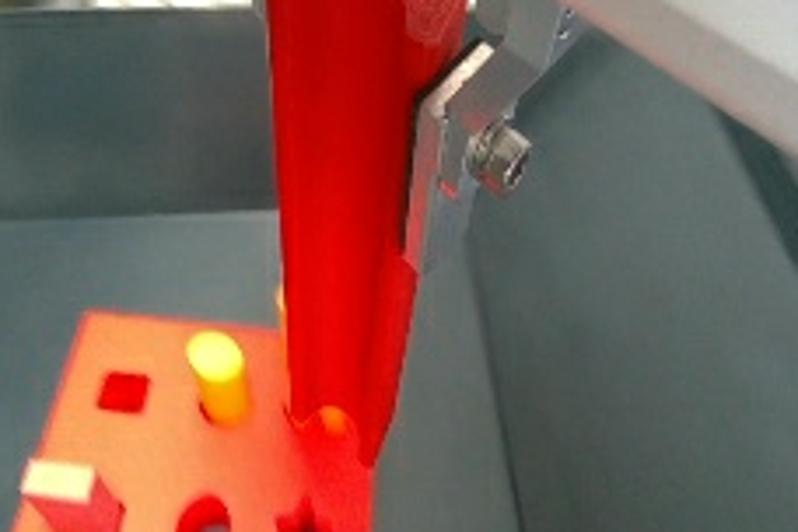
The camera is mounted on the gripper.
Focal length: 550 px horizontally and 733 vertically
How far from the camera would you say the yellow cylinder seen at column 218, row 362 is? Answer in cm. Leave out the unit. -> 35.3
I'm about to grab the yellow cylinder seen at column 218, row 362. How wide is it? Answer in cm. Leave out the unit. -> 3.4
